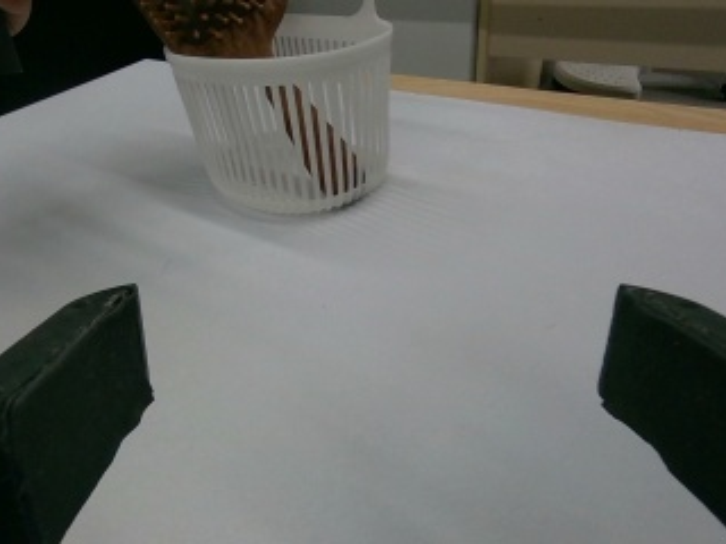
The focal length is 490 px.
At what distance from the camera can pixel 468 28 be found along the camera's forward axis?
137.8cm

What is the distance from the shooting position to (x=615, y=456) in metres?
0.172

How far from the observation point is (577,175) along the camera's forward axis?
31.5cm

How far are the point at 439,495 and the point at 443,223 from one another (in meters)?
0.160

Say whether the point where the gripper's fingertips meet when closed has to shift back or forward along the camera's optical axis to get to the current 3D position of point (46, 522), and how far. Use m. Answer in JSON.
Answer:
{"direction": "back", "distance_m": 0.052}

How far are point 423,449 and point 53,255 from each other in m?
0.252

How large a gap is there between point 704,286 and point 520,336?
0.089 metres

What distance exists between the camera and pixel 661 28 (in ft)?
3.897

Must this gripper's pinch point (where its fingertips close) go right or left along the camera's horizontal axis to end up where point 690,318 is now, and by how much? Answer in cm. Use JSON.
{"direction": "right", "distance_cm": 5.0}

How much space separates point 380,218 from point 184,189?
14.8 cm

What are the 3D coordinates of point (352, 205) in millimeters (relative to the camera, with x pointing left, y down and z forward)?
(7, -42, 309)

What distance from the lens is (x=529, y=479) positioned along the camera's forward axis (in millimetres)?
167

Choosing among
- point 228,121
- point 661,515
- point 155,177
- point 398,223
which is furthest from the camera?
point 155,177

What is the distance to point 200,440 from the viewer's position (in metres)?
0.185

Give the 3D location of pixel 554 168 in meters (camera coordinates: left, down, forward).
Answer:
(-0.122, -0.066, 0.324)

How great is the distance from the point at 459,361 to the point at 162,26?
9.51 inches

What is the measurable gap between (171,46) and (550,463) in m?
0.282

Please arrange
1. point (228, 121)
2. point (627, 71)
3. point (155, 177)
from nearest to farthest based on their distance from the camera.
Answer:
point (228, 121), point (155, 177), point (627, 71)

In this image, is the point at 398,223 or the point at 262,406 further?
the point at 398,223

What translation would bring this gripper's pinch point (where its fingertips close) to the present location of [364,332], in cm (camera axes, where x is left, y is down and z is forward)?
(0.1, 2.1, 11.1)

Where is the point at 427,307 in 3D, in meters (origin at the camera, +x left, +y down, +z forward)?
(-0.030, 0.016, 0.234)

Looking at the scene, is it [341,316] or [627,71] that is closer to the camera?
[341,316]

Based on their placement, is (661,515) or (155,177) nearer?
(661,515)

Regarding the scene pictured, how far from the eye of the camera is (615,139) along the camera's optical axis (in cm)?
35.0

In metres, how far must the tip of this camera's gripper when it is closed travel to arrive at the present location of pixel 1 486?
0.075

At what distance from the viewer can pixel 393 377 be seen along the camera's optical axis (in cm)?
20.3

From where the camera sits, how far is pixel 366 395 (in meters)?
0.198
